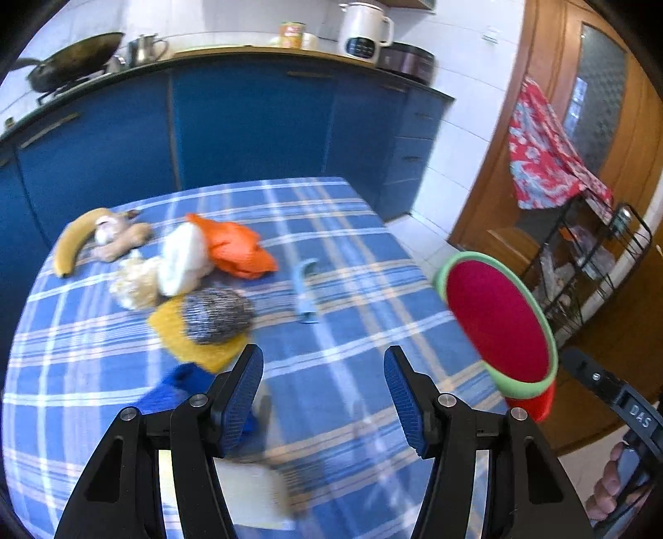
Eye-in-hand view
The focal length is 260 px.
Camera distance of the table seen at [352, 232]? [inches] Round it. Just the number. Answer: 13
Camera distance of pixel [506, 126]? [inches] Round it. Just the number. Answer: 31
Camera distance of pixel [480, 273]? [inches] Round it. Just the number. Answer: 15
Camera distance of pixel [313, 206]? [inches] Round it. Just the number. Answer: 14
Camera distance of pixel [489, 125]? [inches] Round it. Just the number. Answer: 34
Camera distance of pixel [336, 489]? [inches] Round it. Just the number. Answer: 5
